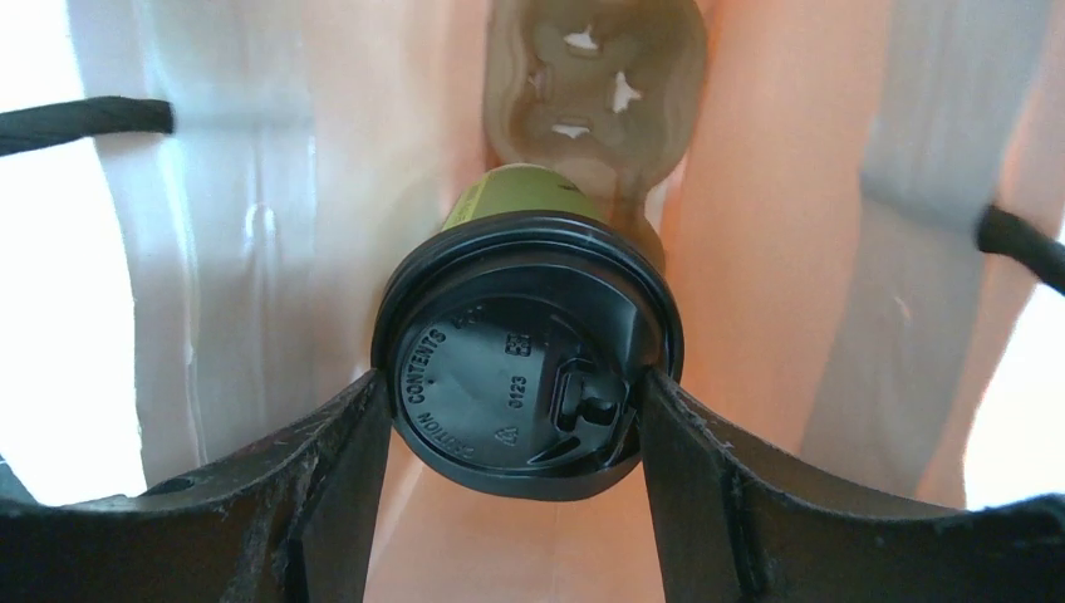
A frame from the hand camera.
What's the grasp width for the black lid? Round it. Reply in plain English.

3 inches

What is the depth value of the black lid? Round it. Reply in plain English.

Depth: 5 inches.

